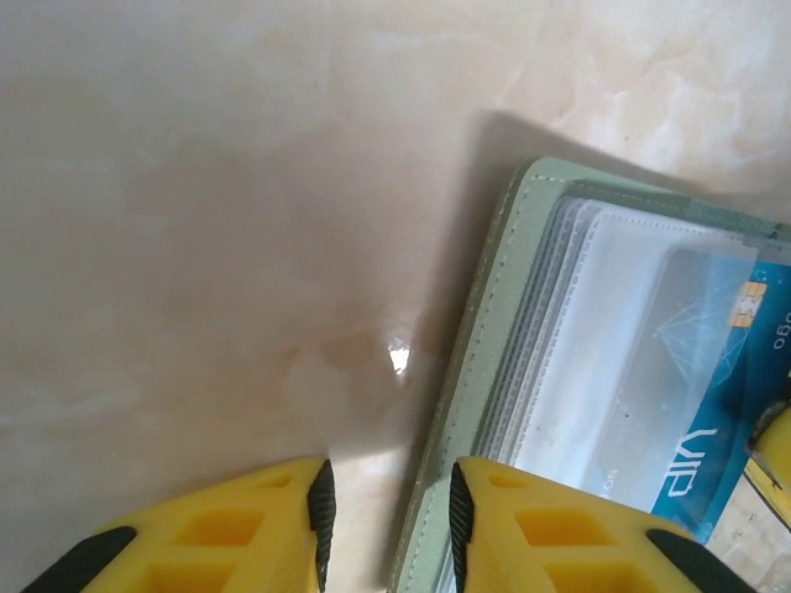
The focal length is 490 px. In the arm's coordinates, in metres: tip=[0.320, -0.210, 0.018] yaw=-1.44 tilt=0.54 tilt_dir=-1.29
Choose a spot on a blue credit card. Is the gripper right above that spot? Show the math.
Blue credit card: pixel (748, 379)
Spot straight below the gripper: (378, 463)
Gap right in the picture ≈ 0.087 m
Gap up in the picture ≈ 0.007 m
Picture right, in the arm's axes = (cos(yaw), sin(yaw)) = (cos(-1.44), sin(-1.44)) = (0.130, -0.991)
Picture up, in the arm's axes = (-sin(yaw), cos(yaw)) = (0.991, 0.130)
Move = gap right · picture right + gap up · picture up = 0.087 · (0.130, -0.991) + 0.007 · (0.991, 0.130) = (0.018, -0.085) m
Goal = tip + move = (0.320, -0.210) + (0.018, -0.085) = (0.338, -0.295) m
Distance to move = √(0.018² + (-0.085)²) = 0.087 m
Lined up (within 0.02 m)? 0.087 ≥ 0.02, so no
